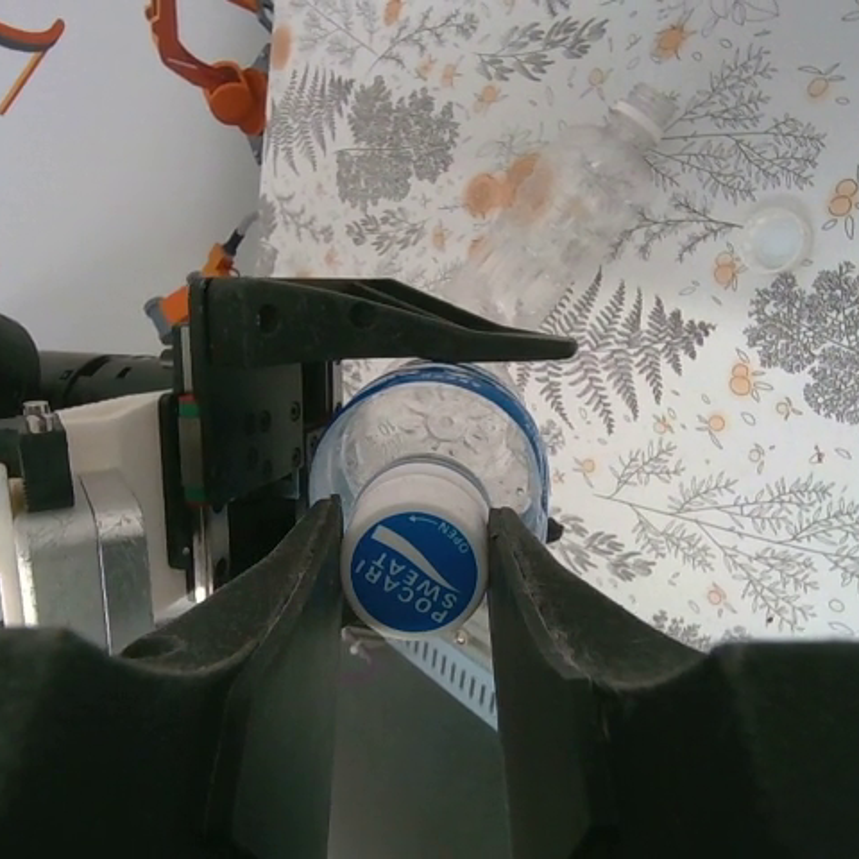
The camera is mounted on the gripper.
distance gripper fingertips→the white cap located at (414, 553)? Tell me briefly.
Around 0.015 m, I'd say.
